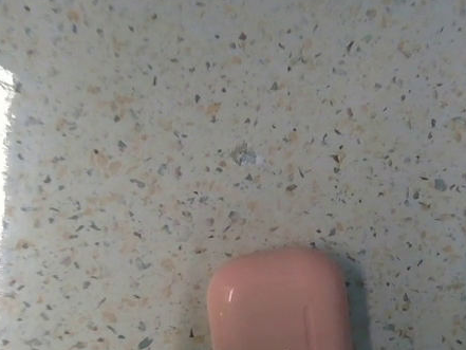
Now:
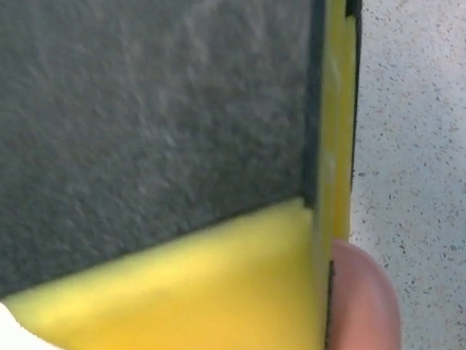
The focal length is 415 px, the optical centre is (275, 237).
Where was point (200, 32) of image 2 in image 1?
out of view
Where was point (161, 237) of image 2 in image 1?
out of view
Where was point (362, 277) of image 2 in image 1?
moved
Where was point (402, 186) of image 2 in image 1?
[383, 29]
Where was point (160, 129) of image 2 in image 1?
out of view
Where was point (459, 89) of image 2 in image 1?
out of view
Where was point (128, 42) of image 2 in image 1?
out of view
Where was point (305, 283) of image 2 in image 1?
moved
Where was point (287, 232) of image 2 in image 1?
moved
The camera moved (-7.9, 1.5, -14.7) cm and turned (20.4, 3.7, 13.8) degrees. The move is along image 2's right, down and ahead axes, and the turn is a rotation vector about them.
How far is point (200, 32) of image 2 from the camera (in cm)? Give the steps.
Match in image 1: out of view, so can't triangulate
Depth ≈ 3.2 cm
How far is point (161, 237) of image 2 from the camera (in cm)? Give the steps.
Match in image 1: out of view, so can't triangulate
Depth ≈ 3.7 cm
